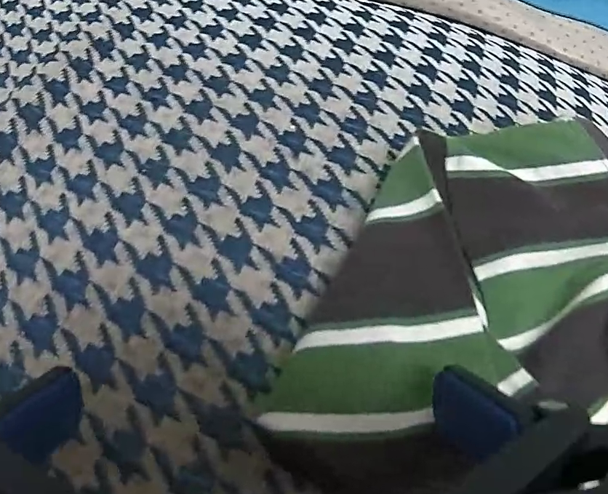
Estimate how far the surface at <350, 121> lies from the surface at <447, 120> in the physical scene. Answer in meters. approximately 0.052 meters
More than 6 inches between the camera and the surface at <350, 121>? yes
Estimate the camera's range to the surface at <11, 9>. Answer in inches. approximately 11.6 inches
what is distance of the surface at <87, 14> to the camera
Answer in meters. approximately 0.288 meters
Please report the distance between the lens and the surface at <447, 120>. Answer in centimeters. approximately 26.5 centimeters
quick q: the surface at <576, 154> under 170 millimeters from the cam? no
